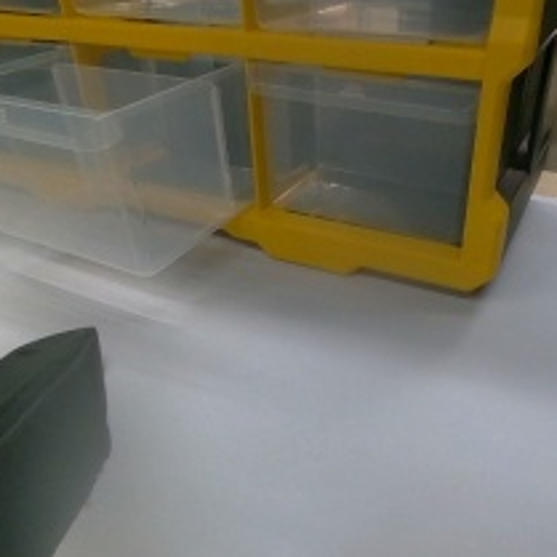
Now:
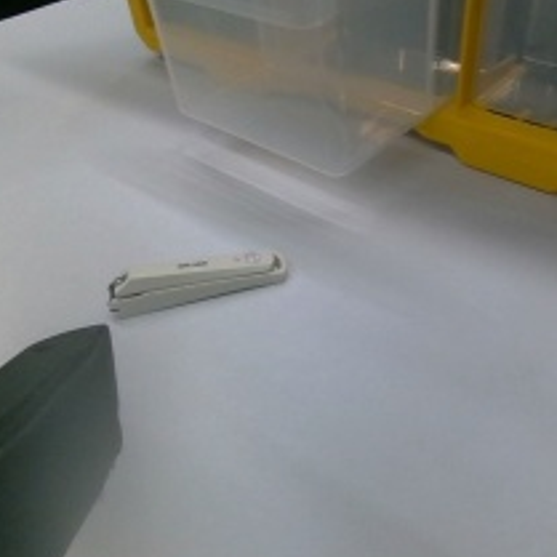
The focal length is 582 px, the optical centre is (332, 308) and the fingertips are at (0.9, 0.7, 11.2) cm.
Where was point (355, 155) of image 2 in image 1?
[165, 256]
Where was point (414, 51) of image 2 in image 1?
[209, 165]
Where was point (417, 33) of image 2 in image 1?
[208, 150]
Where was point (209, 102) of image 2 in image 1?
[29, 219]
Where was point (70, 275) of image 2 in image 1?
out of view
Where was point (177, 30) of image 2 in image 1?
[0, 158]
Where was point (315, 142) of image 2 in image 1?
[125, 247]
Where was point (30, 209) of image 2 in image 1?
out of view
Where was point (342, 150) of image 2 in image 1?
[149, 252]
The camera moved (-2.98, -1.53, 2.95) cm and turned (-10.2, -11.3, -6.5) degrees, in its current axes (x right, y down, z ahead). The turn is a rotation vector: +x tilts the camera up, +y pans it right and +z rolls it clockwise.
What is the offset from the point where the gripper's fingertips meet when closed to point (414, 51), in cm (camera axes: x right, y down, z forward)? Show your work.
Match in image 1: (209, 165)
Lens distortion: small
Corrected for the turn = (209, 165) rotated by (10.2, 11.3, 6.5) degrees = (345, 46)
Disparity in x = 345 - 414 = -69 px
Pixels from centre = 345 - 332 = 13 px
Depth = (focal length · move right - pixels from centre · move ahead) / disparity = (582 · (-2.98) - 13 · 2.95) / (-69) = (-1734.36 - 38.35) / (-69) = -1772.71 / (-69) = 25.7 cm
Right of the camera = (x - centre x) · depth / focal length = (414 - 332) · 25.7 / 582 = 3.6 cm
Down from the camera = (y - centre y) · depth / focal length = (51 - 308) · 25.7 / 582 = -11.3 cm
Offset = (right, down, depth) - fingertips = (3.6, -11.3, 25.7) - (0.9, 0.7, 11.2) = (2.7, -12.0, 14.5) cm
Between the fingers? no
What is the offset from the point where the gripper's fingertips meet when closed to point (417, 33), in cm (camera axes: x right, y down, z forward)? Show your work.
Match in image 1: (208, 150)
Lens distortion: small
Corrected for the turn = (208, 150) rotated by (10.2, 11.3, 6.5) degrees = (346, 29)
Disparity in x = 346 - 417 = -71 px
Pixels from centre = 346 - 332 = 14 px
Depth = (focal length · move right - pixels from centre · move ahead) / disparity = (582 · (-2.98) - 14 · 2.95) / (-71) = (-1734.36 - 41.3) / (-71) = -1775.66 / (-71) = 25.0 cm
Right of the camera = (x - centre x) · depth / focal length = (417 - 332) · 25.0 / 582 = 3.7 cm
Down from the camera = (y - centre y) · depth / focal length = (33 - 308) · 25.0 / 582 = -11.8 cm
Offset = (right, down, depth) - fingertips = (3.7, -11.8, 25.0) - (0.9, 0.7, 11.2) = (2.8, -12.5, 13.8) cm
Between the fingers? no
